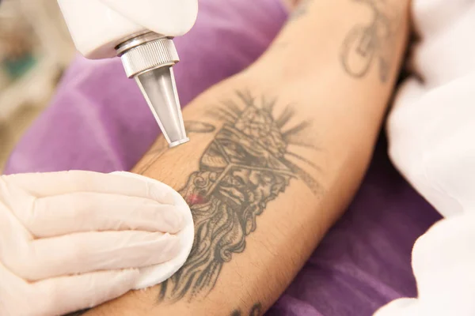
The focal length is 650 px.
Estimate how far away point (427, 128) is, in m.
0.37
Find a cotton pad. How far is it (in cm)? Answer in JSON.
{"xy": [183, 235], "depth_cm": 32.9}
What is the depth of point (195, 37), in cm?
46.5
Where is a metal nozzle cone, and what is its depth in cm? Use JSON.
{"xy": [164, 103], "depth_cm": 31.4}
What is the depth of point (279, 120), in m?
0.39
